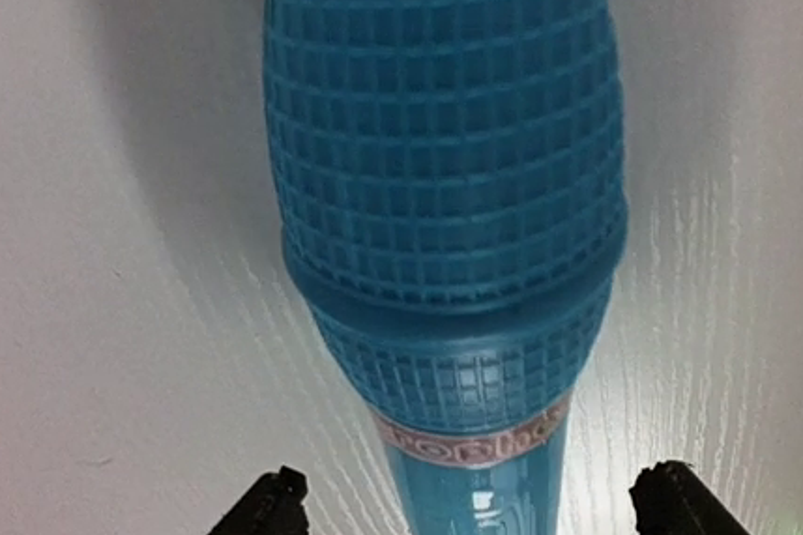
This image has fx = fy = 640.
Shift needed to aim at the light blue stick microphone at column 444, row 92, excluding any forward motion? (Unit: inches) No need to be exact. left by 0, then up by 3
